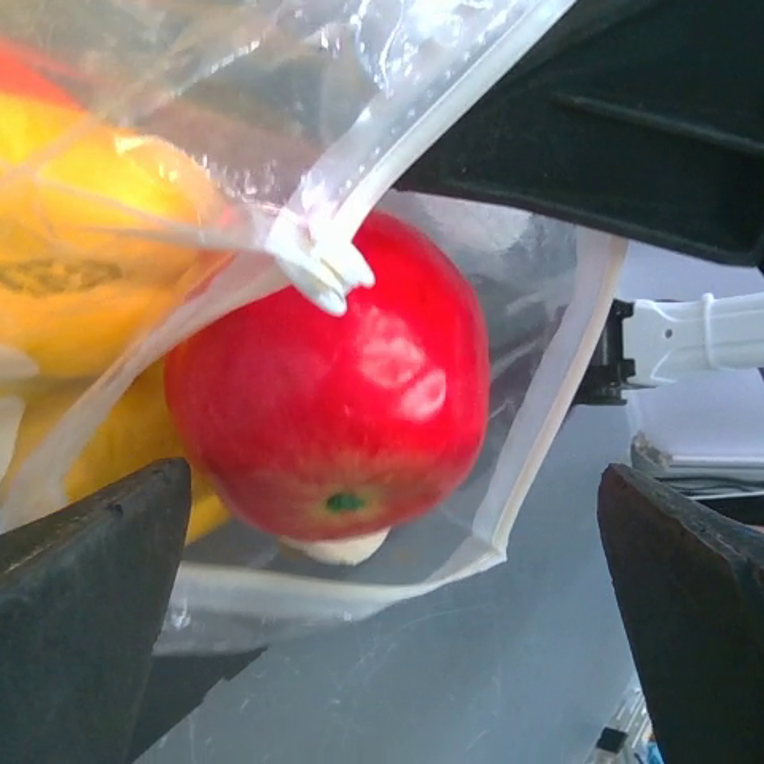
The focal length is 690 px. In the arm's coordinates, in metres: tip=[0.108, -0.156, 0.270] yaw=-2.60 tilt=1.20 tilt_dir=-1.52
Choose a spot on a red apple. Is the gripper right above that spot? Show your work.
Red apple: at (327, 406)
Where the gripper would land: (390, 470)
Error right in the picture ≈ -0.023 m
Error up in the picture ≈ 0.013 m
Picture right, in the arm's axes = (cos(yaw), sin(yaw)) = (cos(-2.60), sin(-2.60)) = (-0.857, -0.516)
Picture up, in the arm's axes = (-sin(yaw), cos(yaw)) = (0.516, -0.857)
Move = error right · picture right + error up · picture up = -0.023 · (-0.857, -0.516) + 0.013 · (0.516, -0.857) = (0.026, 0.001) m
Target = tip + move = (0.108, -0.156) + (0.026, 0.001) = (0.134, -0.155) m
Length of the move = √(0.026² + 0.001²) = 0.026 m
Lined up (within 0.02 m)? 0.026 ≥ 0.02, so no
